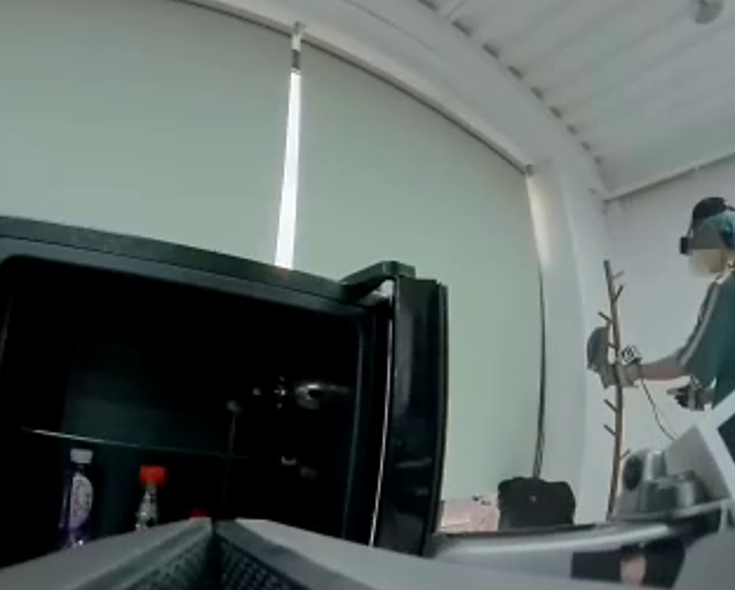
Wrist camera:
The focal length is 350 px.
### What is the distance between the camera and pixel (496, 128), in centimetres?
237.4 cm

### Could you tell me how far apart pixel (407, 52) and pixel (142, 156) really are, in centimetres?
154.1 cm

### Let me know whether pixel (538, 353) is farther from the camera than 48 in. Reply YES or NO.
YES

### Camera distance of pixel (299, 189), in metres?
1.306 m

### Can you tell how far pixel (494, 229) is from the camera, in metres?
2.155 m

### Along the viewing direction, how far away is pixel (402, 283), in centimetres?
32.7 cm

